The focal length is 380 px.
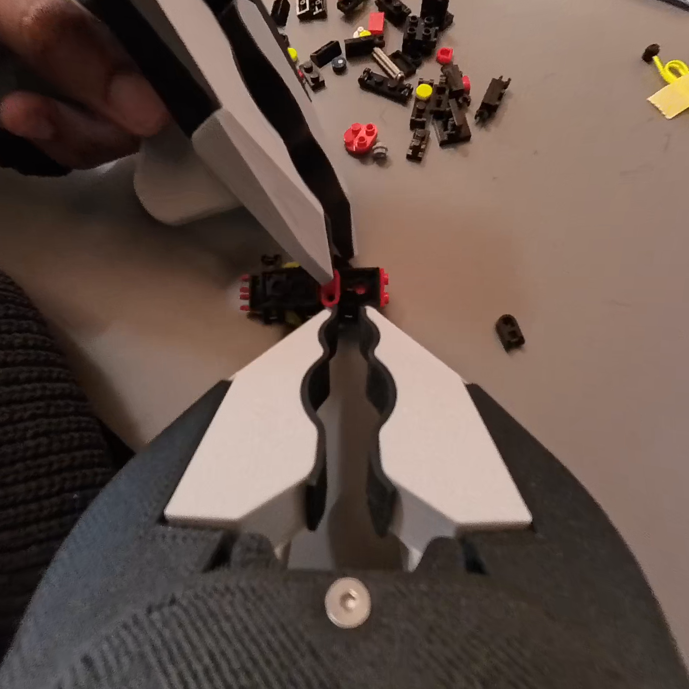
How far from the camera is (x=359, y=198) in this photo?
185 mm

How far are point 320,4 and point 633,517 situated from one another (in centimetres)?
29.6

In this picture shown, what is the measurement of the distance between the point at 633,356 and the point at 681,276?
0.045 metres

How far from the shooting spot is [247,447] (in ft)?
0.253

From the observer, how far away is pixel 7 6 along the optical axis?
10.5 centimetres

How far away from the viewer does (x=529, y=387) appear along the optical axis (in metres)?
0.156

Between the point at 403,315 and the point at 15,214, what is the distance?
20.5 cm

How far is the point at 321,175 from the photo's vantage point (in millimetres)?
151

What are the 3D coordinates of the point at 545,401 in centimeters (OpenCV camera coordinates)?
(8.4, 2.4, 15.5)

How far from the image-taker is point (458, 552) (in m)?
0.059

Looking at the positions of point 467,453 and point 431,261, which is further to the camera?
point 431,261

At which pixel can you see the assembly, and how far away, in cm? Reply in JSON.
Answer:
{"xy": [361, 285], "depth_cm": 15.5}

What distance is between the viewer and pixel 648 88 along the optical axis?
188 millimetres

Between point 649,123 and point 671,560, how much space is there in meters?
0.198

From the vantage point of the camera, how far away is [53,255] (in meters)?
0.188

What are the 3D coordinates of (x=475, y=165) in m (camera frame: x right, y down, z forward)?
(0.066, -0.089, 0.185)

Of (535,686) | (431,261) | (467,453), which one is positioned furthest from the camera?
(431,261)

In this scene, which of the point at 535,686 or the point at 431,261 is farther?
the point at 431,261
